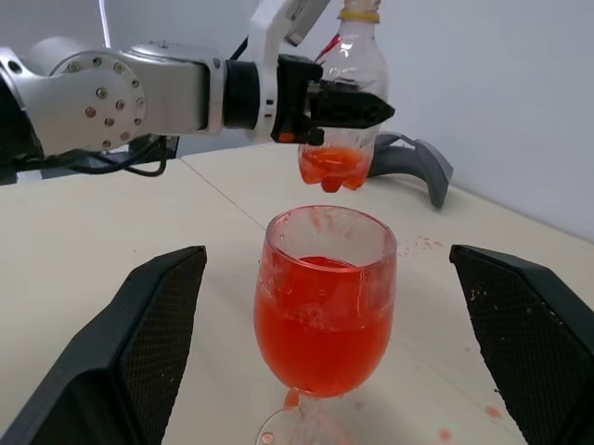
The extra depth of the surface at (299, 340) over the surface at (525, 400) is 8.5 cm.
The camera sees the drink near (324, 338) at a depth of 15.3 cm.
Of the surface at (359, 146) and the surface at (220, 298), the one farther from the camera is the surface at (220, 298).
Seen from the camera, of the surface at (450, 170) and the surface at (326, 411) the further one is the surface at (450, 170).
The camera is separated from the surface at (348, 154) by 29.3 cm.
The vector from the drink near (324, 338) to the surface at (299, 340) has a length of 1.1 cm.
